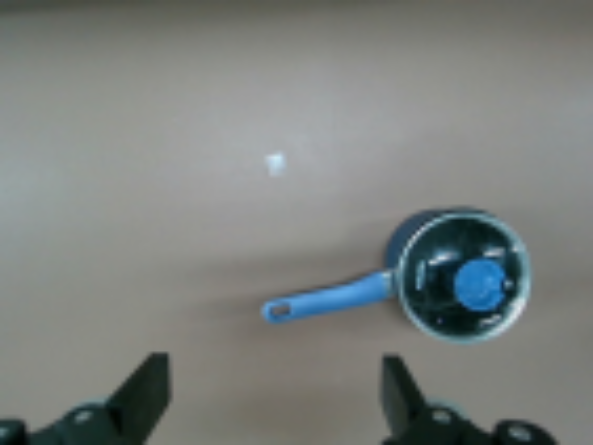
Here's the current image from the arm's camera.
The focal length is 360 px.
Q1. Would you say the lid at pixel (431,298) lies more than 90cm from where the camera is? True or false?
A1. false

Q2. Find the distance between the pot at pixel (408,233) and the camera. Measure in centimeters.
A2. 46.8cm

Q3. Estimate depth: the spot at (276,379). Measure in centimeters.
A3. 56.1cm

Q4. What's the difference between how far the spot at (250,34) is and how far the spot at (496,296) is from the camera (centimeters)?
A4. 10.2cm

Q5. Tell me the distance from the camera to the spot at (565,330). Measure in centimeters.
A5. 55.7cm

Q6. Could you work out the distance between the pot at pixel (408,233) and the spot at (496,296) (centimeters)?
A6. 12.5cm

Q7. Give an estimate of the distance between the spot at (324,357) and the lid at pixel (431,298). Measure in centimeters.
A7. 19.6cm

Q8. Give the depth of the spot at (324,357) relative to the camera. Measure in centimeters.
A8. 55.9cm

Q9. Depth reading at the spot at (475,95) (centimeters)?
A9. 52.5cm

